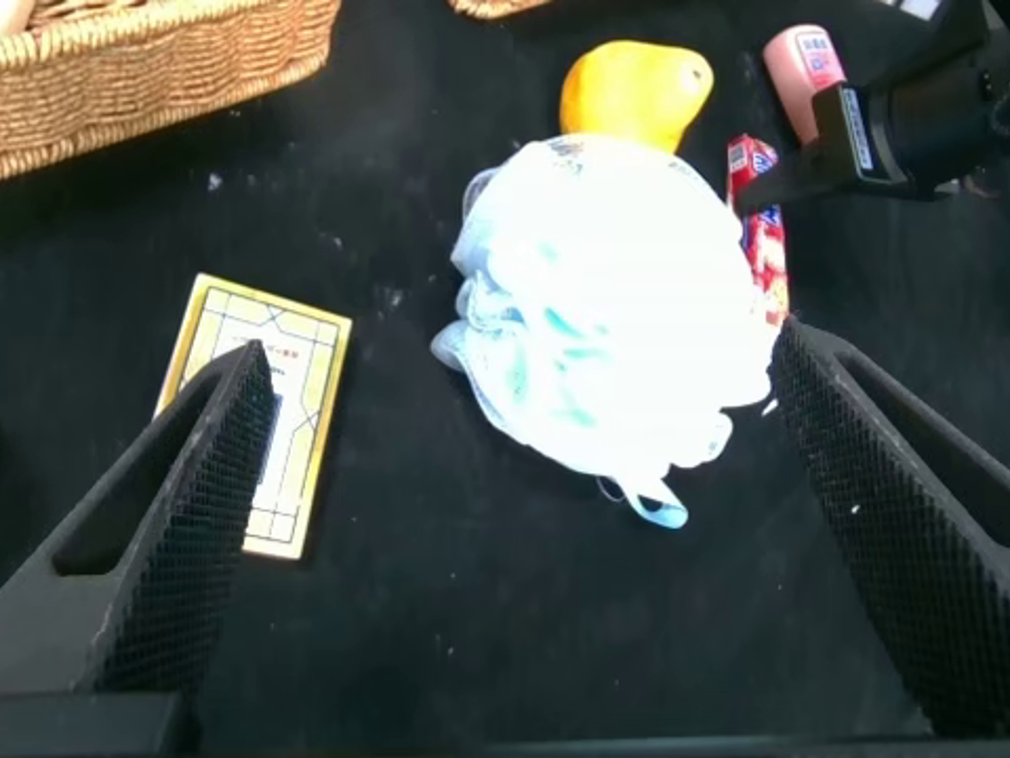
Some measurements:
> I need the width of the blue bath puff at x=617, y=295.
approx. 150 millimeters
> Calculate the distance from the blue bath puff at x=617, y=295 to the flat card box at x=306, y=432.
approx. 129 millimeters
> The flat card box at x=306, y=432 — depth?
approx. 264 millimeters
